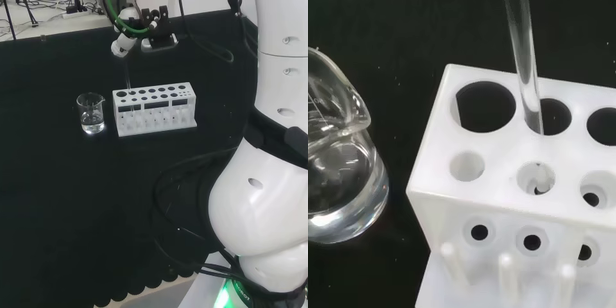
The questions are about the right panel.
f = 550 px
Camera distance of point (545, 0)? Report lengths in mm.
That's 397 millimeters.
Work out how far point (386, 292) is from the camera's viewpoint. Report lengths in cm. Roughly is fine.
Approximately 31 centimeters.
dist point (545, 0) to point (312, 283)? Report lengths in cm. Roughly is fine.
The distance is about 25 centimeters.
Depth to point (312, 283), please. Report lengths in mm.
Around 312 millimeters.
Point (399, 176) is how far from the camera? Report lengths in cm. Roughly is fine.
Its depth is about 34 centimeters.
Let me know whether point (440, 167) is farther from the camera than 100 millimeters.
Yes
